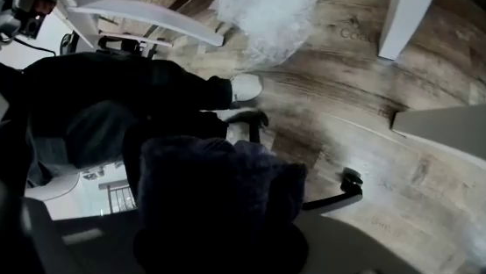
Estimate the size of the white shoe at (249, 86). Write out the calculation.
True size: about 13.3 cm
Edge pixels: (231, 88), (262, 86)
Size in the image = sqrt((262 - 231)^2 + (88 - 86)^2) = 31 px
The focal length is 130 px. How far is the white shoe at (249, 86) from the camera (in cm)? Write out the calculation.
Distance from the camera = focal length * true size / size in the image = 130 * 13.3 / 31 = 55.8 cm
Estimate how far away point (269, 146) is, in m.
0.524
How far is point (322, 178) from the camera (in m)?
0.382
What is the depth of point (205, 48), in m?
0.788
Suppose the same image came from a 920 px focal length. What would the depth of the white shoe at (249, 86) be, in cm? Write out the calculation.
Distance from the camera = focal length * true size / size in the image = 920 * 13.3 / 31 = 394.7 cm
